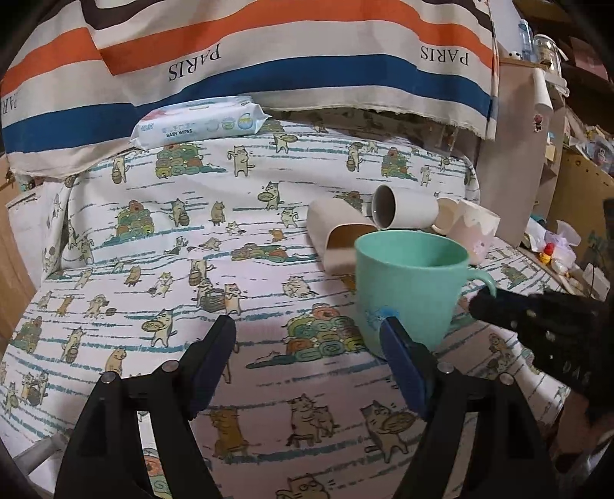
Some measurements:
How far from the camera would you say pixel (477, 249) is in mm? Return JSON. -> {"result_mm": 299}
Identify whichever of pixel (211, 72) and pixel (372, 243) lies farther from the camera. Return JSON. -> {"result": "pixel (211, 72)"}
How far does pixel (415, 253) lie from the point of view of this shot in mm? Return JSON. -> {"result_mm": 193}
Along the viewing direction, how far away is pixel (250, 170) in mm? Return JSON. -> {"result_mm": 340}
distance camera pixel (154, 346)
Answer in mm. Return JSON. -> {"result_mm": 172}
Let me know the depth of pixel (298, 100). Answer in mm. Return JSON. -> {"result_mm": 361}
